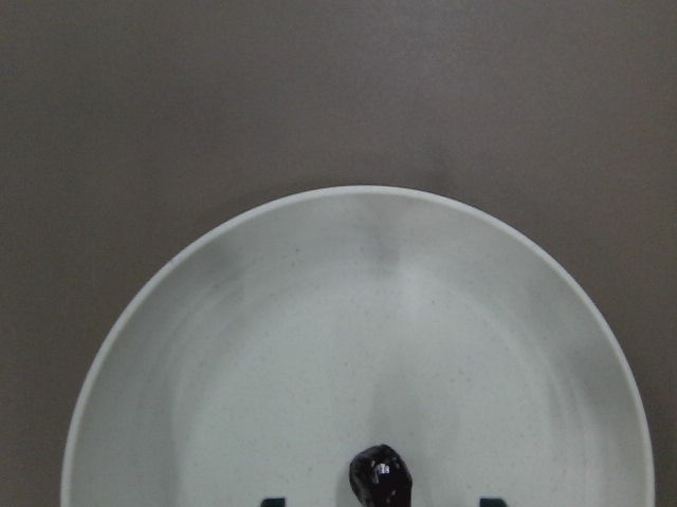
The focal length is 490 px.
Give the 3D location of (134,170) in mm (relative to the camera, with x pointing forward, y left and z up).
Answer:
(207, 87, 34)

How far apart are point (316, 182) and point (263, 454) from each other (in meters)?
0.113

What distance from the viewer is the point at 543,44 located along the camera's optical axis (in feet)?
0.746

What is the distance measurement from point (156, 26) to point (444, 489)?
0.231 meters

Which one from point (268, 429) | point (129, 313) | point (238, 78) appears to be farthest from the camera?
point (238, 78)

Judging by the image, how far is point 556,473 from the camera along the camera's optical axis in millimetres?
193

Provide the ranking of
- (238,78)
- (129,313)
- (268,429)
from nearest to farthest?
(129,313), (268,429), (238,78)

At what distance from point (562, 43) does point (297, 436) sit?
21.2 cm

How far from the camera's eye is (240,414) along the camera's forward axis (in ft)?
0.632

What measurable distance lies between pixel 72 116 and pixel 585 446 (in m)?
0.248

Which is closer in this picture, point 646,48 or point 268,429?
point 268,429

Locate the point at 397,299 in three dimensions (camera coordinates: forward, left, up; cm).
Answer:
(20.1, -2.4, -2.0)

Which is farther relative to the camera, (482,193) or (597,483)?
(482,193)

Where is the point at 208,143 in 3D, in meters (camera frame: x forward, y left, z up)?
(0.211, 0.056, 0.047)

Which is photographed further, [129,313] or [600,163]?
[600,163]

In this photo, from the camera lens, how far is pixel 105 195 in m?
0.205

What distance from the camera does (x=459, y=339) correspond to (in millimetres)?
201

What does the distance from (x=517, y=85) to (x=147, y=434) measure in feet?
0.705

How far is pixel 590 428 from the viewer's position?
0.187 meters

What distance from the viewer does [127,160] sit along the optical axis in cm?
20.7

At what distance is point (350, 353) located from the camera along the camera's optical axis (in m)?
0.198

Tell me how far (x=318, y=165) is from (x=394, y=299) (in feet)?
0.218

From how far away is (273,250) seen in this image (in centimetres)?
18.6
